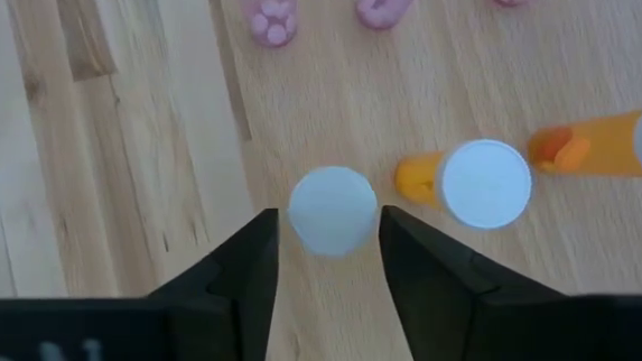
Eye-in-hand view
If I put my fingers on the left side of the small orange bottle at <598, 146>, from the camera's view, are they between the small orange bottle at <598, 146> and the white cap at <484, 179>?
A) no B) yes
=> B
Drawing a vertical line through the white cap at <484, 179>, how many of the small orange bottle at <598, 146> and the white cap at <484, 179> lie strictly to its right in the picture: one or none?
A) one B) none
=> A
